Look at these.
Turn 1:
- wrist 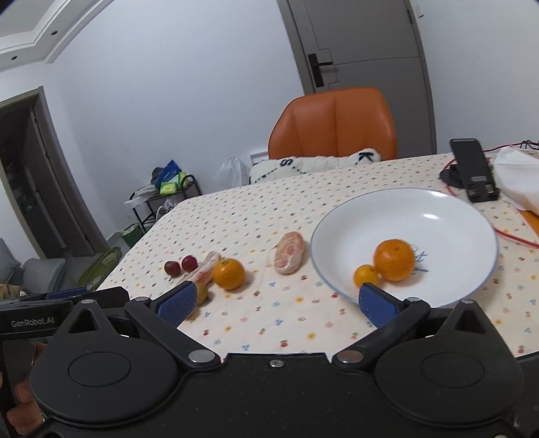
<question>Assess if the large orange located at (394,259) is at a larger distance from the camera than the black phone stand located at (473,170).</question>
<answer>no</answer>
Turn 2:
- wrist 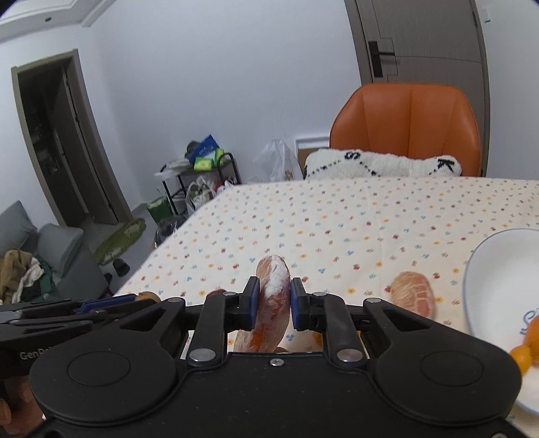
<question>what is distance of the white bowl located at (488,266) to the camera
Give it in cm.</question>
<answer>17.0</answer>
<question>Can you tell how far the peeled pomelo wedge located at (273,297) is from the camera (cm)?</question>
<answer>12.2</answer>
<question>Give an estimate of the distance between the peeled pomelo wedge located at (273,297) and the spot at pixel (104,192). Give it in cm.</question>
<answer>289.5</answer>
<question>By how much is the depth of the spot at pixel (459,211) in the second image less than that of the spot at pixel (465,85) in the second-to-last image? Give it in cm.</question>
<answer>56.0</answer>
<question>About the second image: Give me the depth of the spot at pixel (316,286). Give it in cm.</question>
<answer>24.5</answer>
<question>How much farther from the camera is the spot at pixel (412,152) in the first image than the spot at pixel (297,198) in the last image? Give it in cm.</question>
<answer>113.9</answer>
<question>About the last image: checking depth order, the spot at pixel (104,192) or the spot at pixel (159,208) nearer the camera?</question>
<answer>spot at pixel (159,208)</answer>
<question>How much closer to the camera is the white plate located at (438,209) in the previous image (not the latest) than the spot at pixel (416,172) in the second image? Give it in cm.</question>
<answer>30.6</answer>
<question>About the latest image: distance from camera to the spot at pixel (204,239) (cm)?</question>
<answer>37.1</answer>
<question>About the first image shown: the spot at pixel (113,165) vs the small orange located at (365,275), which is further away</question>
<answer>spot at pixel (113,165)</answer>
